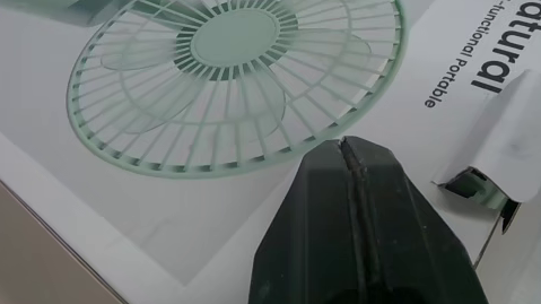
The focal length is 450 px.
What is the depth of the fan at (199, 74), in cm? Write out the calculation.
Real size ≈ 10.5 cm
Edges: (69, 113), (402, 15)
Size in pixels = √((402 - 69)² + (113 - 15)²) = 347 px
Distance from the camera = focal length · real size / size in pixels = 450 · 10.5 / 347 = 13.6 cm
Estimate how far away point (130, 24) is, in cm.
15.5
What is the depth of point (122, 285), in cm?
9.2
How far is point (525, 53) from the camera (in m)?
0.125
